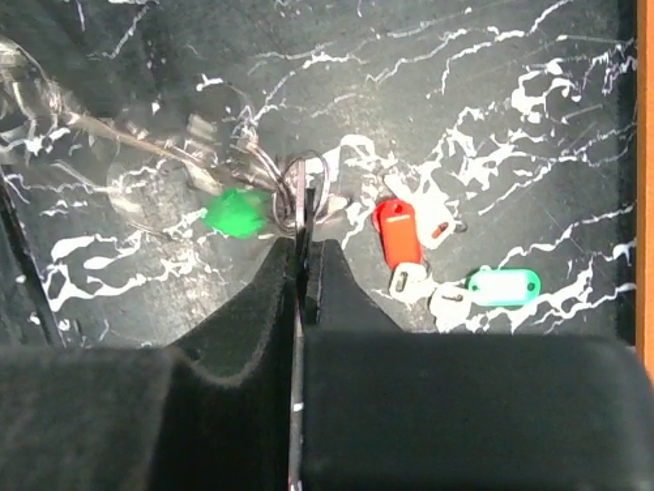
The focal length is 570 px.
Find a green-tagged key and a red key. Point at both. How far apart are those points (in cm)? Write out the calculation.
Green-tagged key: pixel (504, 287), depth: about 35.8 cm
Red key: pixel (392, 217), depth: about 34.3 cm
Gap across the image: about 8.6 cm
Depth gap = 35.8 - 34.3 = 1.5 cm
Distance = sqrt(gap across the image^2 + depth gap^2) = sqrt(8.6^2 + 1.5^2) = 8.7 cm
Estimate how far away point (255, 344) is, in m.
0.077
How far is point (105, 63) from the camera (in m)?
0.333
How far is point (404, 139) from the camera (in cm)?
35.1
